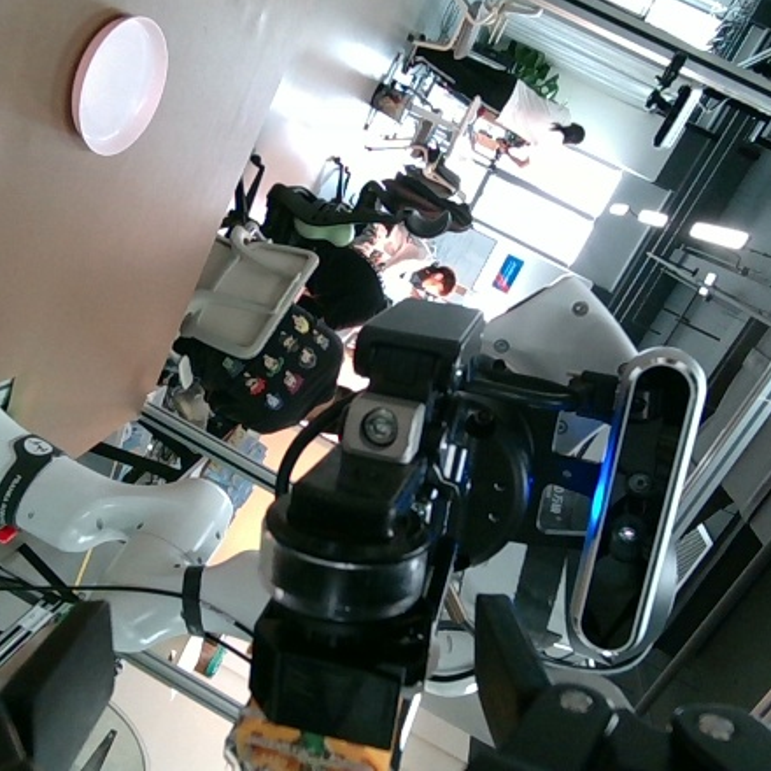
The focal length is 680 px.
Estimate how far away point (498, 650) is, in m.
0.13
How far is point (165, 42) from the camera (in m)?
0.93
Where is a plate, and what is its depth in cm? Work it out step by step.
Position in the image: (121, 69)
Edge pixels: (96, 151), (141, 16)
Size in pixels = √((141 - 96)² + (151 - 16)²) = 142 px
True size ≈ 18.0 cm
Distance = focal length × true size / size in pixels = 680 × 18.0 / 142 = 86.2 cm
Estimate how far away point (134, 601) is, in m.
0.76
